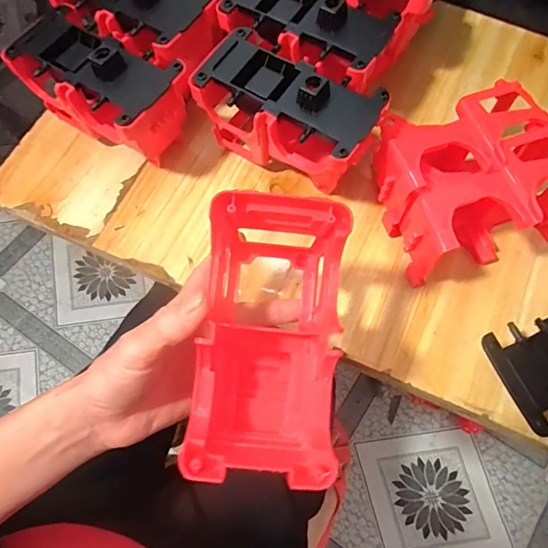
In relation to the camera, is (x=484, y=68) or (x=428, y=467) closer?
(x=484, y=68)

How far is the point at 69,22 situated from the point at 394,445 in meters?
0.83

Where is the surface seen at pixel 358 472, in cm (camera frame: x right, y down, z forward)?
(16.0, 37.6, 81.6)

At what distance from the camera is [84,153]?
0.44 meters

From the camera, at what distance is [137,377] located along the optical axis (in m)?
0.25

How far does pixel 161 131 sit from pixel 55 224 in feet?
0.45

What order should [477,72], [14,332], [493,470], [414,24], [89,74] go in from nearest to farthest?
[89,74] → [414,24] → [477,72] → [493,470] → [14,332]

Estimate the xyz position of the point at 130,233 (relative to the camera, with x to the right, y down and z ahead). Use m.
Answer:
(-0.135, -0.039, 0.407)

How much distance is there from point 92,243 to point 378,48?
305 millimetres

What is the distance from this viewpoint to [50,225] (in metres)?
0.41

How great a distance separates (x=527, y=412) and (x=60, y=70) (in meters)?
0.44

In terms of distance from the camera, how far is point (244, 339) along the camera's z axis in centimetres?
28.6

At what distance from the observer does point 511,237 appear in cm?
39.5

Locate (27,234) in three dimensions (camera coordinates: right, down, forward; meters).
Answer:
(-0.566, -0.090, 0.991)

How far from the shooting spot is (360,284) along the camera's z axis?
0.38m

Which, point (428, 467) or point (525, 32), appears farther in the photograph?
point (428, 467)

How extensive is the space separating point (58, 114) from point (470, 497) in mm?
900

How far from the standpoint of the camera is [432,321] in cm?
36.9

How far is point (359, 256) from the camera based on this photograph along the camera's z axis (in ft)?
1.29

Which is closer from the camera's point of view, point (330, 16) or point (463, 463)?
point (330, 16)

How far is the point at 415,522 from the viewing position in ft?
2.58

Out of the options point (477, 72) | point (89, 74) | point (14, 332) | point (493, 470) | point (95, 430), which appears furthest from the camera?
point (14, 332)

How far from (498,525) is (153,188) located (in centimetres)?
83.4
